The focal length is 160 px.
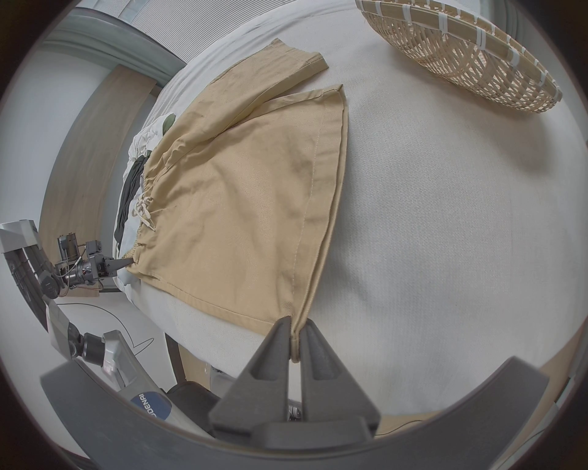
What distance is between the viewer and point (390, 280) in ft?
0.354

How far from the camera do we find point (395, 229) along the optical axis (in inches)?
4.29

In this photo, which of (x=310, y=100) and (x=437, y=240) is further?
(x=310, y=100)

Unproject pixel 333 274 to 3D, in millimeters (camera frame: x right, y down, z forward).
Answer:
(33, 32, 128)

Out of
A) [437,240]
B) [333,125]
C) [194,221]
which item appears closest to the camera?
[437,240]

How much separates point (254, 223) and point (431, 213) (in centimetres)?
15.3

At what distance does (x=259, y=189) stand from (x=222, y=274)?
0.101 m

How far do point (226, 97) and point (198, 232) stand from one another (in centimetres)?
21.5

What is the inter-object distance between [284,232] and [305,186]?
0.144ft

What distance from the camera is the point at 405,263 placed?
0.341ft

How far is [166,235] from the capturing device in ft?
0.731

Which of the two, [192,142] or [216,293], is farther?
[192,142]

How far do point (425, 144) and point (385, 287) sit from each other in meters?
0.124

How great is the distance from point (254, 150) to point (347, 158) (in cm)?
10.2

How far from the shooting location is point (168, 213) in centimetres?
23.8

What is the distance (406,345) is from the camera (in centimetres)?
9.5

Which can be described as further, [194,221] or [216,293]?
[194,221]

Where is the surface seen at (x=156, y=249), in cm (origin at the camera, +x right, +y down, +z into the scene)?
(-23.5, 2.5, 22.0)

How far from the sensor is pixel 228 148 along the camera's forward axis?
187 mm

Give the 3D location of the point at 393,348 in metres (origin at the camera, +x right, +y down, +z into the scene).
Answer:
(0.083, 0.093, 0.099)

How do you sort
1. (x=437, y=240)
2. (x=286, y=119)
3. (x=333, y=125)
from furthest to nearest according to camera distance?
(x=286, y=119), (x=333, y=125), (x=437, y=240)

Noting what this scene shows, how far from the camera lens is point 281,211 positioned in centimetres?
14.0

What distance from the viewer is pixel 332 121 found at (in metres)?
0.126
